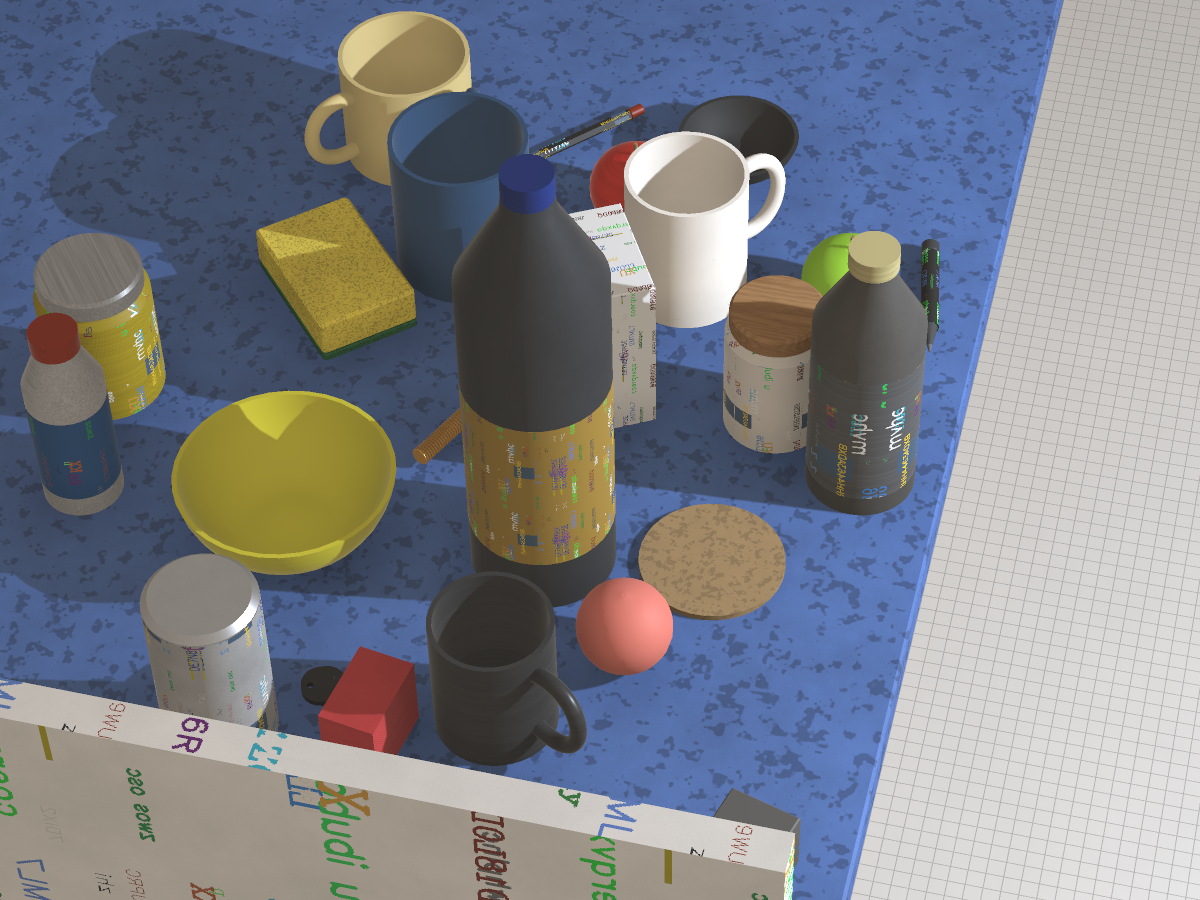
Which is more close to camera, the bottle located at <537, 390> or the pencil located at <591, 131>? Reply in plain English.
The bottle, by the look of it.
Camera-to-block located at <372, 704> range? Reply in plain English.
5.8 feet.
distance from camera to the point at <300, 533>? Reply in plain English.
About 6.3 feet.
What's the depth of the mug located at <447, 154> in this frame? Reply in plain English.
6.8 feet.
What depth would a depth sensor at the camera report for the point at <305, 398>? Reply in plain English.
It's about 6.3 feet away.
